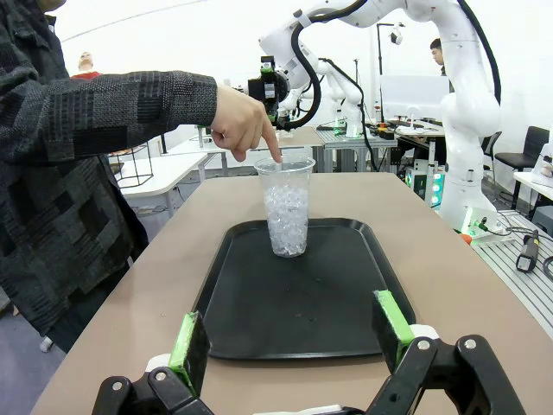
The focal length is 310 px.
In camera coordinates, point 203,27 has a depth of 304.7 cm.
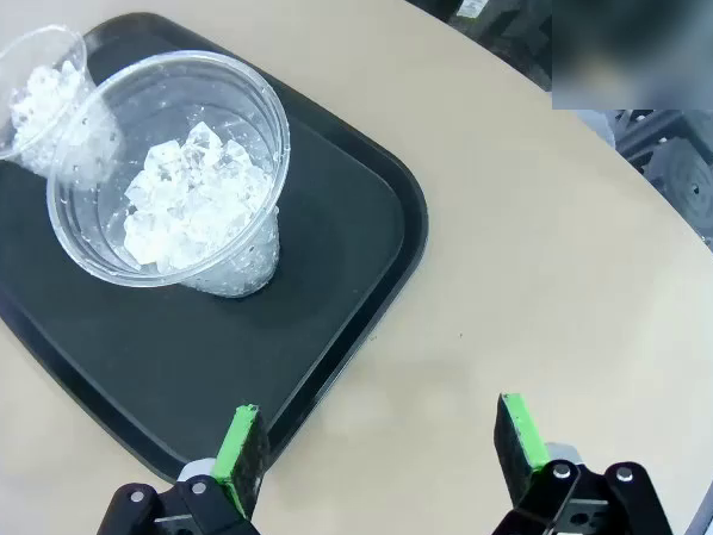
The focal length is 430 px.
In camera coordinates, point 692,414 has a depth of 28.8 cm.
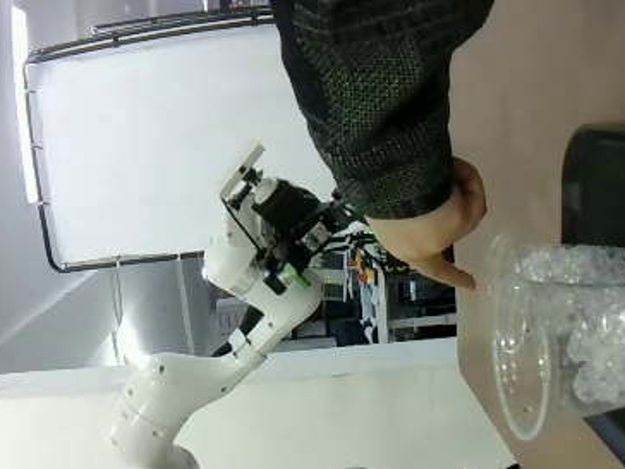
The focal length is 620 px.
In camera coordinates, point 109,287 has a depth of 416.6 cm.
